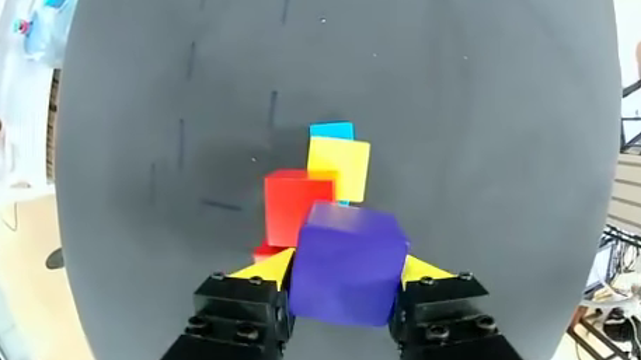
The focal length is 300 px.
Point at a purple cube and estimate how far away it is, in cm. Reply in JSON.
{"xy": [352, 247], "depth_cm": 8.1}
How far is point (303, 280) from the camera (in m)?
0.082
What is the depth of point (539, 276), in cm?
23.7
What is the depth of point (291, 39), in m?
0.234
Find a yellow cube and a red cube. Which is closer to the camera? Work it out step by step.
Yellow cube: at (344, 156), depth ≈ 14.8 cm
Red cube: at (291, 189), depth ≈ 11.9 cm
Depths: 11.9 < 14.8
Answer: red cube
